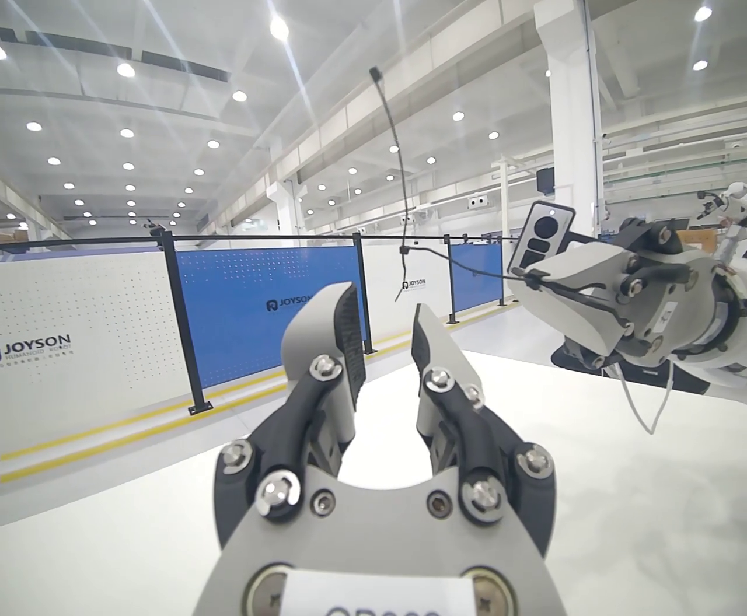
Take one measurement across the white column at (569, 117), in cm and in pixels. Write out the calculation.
True size ≈ 66.6 cm
Edges: (551, 120), (599, 114)
Apparent size = √((599 − 551)² + (120 − 114)²) = 48 px
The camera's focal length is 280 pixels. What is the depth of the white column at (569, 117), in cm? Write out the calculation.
Distance from the camera = focal length × true size ÷ apparent size = 280 × 66.6 ÷ 48 = 388.5 cm
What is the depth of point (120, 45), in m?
2.936
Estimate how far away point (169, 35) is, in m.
3.010
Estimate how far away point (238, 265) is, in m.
2.015
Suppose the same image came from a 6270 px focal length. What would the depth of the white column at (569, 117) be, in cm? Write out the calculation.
Distance from the camera = focal length × true size ÷ apparent size = 6270 × 66.6 ÷ 48 = 8699.6 cm
